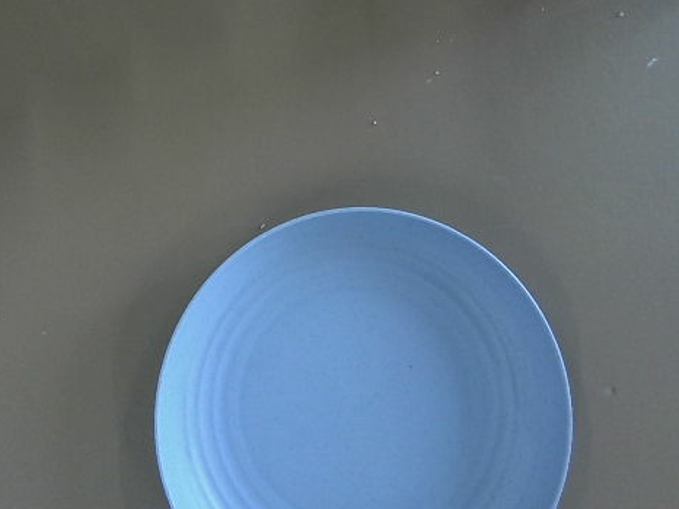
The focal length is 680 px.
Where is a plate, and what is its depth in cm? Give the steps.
Pixel: (363, 362)
Endpoints: (165, 358), (561, 358)
Span in the image = 561 - 165 = 396 px
Physical span: about 21.9 cm
Depth = focal length * physical span / span in the image = 680 * 21.9 / 396 = 37.6 cm
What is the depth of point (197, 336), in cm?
38.0
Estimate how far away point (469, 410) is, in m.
0.391
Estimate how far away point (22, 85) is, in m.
0.405
